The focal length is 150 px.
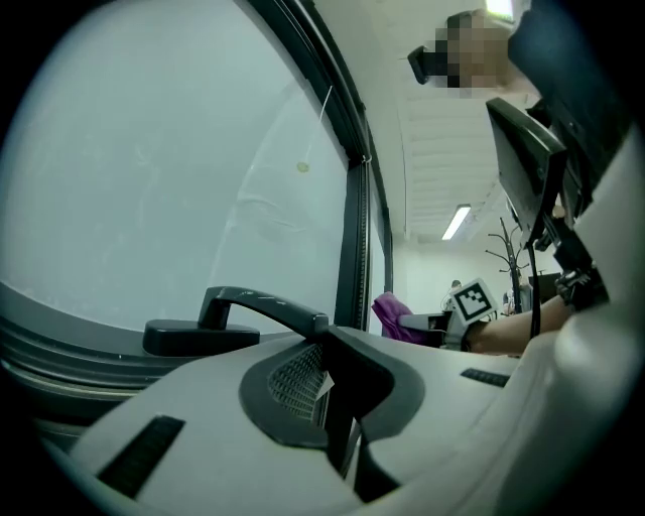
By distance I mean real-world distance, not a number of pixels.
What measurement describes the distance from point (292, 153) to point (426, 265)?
141.96 inches

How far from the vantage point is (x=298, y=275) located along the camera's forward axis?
0.314m

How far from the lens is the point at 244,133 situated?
18.9 centimetres

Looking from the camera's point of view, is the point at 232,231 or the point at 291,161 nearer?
the point at 232,231

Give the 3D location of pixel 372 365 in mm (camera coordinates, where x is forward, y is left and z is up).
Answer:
(65, -24, -54)

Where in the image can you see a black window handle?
[214, 309]

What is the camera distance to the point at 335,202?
1.672 ft

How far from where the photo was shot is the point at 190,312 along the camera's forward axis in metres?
0.130

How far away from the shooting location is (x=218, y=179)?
16.3 cm

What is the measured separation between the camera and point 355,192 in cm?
60.2

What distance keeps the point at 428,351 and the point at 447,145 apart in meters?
2.588

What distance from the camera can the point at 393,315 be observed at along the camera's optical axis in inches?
11.96

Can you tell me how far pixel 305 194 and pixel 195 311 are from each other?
32.0 centimetres

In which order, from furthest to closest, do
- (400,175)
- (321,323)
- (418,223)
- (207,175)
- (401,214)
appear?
(418,223)
(401,214)
(400,175)
(207,175)
(321,323)

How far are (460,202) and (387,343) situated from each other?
3517 millimetres

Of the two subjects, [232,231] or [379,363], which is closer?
[379,363]

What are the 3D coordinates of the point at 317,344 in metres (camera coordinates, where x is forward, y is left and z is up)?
(0.090, 0.004, -0.056)

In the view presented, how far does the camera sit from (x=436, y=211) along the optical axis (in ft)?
8.636
